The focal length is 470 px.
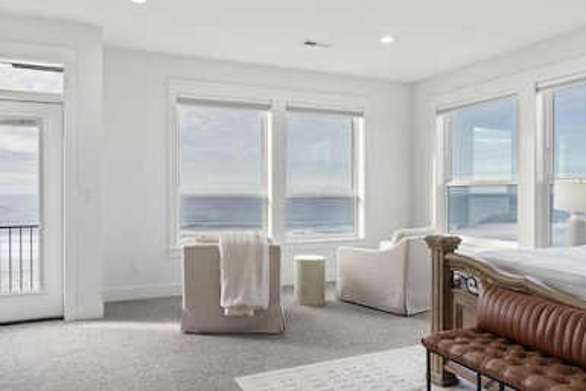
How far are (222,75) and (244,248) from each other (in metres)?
2.52

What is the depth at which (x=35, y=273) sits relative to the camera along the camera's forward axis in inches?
165

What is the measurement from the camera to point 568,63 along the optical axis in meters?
4.61

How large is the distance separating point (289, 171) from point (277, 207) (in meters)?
0.51

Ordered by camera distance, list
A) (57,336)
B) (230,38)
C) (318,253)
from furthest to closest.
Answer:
(318,253) → (230,38) → (57,336)

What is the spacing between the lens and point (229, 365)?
317cm

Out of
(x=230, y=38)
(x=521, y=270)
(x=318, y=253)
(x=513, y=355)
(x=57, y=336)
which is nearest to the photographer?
(x=513, y=355)

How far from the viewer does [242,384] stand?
2.87 metres

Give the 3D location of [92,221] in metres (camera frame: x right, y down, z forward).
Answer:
(-1.87, 0.24, 4.27)

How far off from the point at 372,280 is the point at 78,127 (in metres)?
3.15

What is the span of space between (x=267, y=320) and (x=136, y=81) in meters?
2.93

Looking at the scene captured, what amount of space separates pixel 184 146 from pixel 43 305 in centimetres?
222

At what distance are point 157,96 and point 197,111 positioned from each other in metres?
0.51

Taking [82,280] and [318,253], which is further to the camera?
[318,253]

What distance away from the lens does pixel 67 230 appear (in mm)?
4173

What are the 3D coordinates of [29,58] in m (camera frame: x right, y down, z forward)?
(-2.31, -1.20, 3.99)

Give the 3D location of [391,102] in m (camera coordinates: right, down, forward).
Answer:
(1.36, -1.29, 6.61)

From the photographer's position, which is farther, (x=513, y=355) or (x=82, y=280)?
(x=82, y=280)

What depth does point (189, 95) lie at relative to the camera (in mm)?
5279

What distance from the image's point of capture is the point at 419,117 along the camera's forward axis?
661 cm

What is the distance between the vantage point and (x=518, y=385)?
1.98 meters

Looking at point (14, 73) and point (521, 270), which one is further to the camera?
point (14, 73)

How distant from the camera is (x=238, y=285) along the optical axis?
3.78 m
